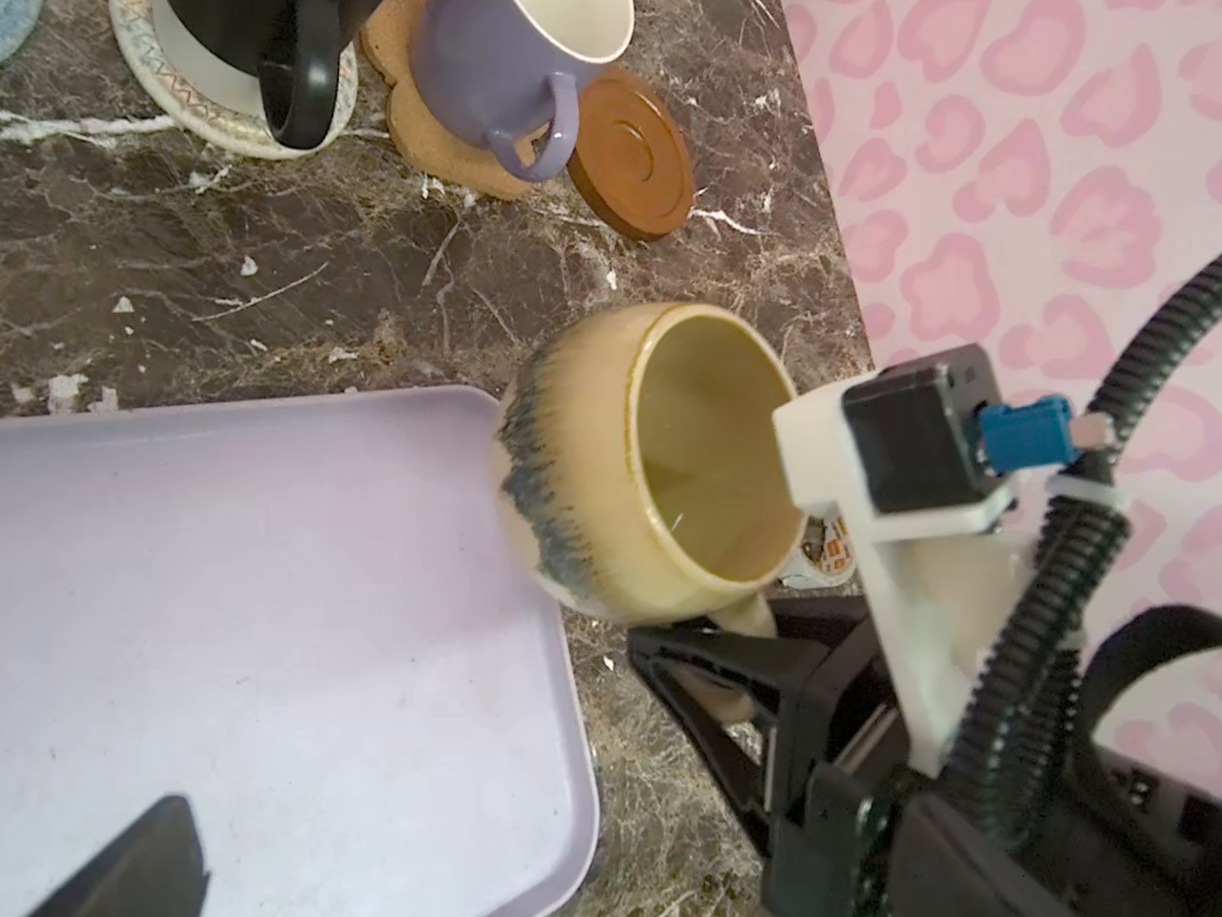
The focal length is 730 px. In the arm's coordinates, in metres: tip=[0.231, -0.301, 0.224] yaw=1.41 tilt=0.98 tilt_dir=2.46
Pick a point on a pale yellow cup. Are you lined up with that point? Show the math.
Pale yellow cup: pixel (644, 502)
Going straight down, the gripper lands at: (167, 751)
Error right in the picture ≈ 0.079 m
Error up in the picture ≈ 0.064 m
Picture right, in the arm's axes = (cos(yaw), sin(yaw)) = (cos(1.41), sin(1.41)) = (0.160, 0.987)
Picture up, in the arm's axes = (-sin(yaw), cos(yaw)) = (-0.987, 0.160)
Move = error right * picture right + error up * picture up = 0.079 * (0.160, 0.987) + 0.064 * (-0.987, 0.160) = (-0.051, 0.088) m
Goal = tip + move = (0.231, -0.301) + (-0.051, 0.088) = (0.180, -0.213) m
Length of the move = sqrt((-0.051)^2 + 0.088^2) = 0.102 m
Lined up (within 0.02 m)? 0.102 >= 0.02, so no
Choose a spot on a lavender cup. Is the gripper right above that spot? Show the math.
Lavender cup: pixel (514, 61)
Going straight down, the gripper lands at: (167, 751)
Error right in the picture ≈ 0.088 m
Error up in the picture ≈ 0.275 m
Picture right, in the arm's axes = (cos(yaw), sin(yaw)) = (cos(1.41), sin(1.41)) = (0.160, 0.987)
Picture up, in the arm's axes = (-sin(yaw), cos(yaw)) = (-0.987, 0.160)
Move = error right * picture right + error up * picture up = 0.088 * (0.160, 0.987) + 0.275 * (-0.987, 0.160) = (-0.257, 0.131) m
Goal = tip + move = (0.231, -0.301) + (-0.257, 0.131) = (-0.026, -0.170) m
Length of the move = sqrt((-0.257)^2 + 0.131^2) = 0.288 m
Lined up (within 0.02 m)? 0.288 >= 0.02, so no
